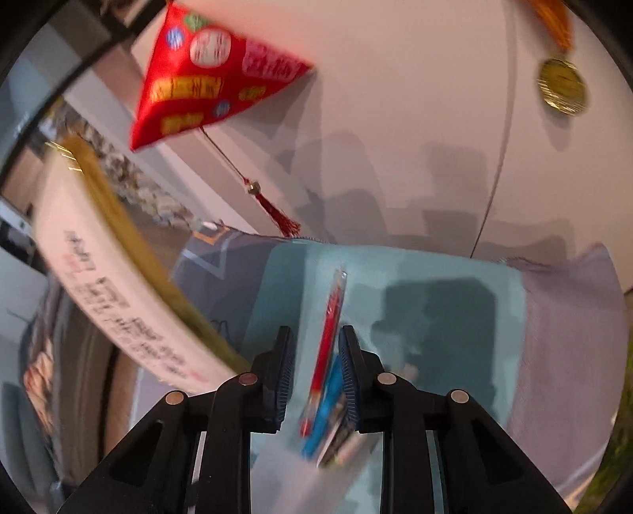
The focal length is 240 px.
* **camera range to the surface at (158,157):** 40.9 centimeters.
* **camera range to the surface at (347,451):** 15.2 centimeters.
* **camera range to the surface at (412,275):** 19.5 centimeters.
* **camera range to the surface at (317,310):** 21.4 centimeters.
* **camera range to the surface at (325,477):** 14.9 centimeters.
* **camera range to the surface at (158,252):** 133.1 centimeters.
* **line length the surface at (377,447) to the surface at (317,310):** 13.0 centimeters.
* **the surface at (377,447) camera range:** 14.8 centimeters.
